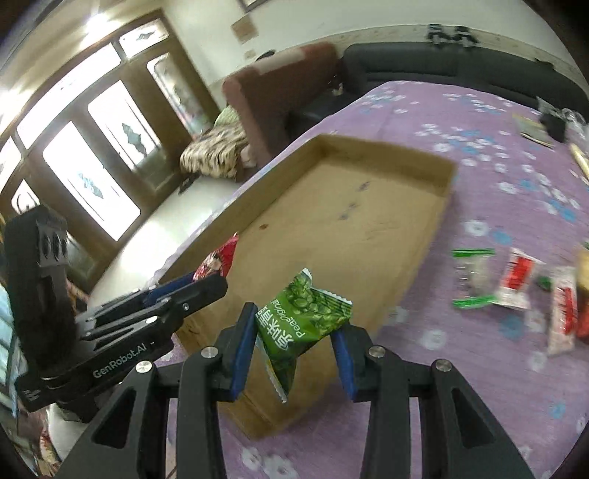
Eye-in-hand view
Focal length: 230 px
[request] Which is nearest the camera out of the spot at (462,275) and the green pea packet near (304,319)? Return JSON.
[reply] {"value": "green pea packet near (304,319)"}
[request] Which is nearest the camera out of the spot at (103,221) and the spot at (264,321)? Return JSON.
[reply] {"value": "spot at (264,321)"}
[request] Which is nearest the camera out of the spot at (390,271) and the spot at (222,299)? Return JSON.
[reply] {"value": "spot at (390,271)"}
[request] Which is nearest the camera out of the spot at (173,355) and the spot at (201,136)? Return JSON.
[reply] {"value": "spot at (173,355)"}
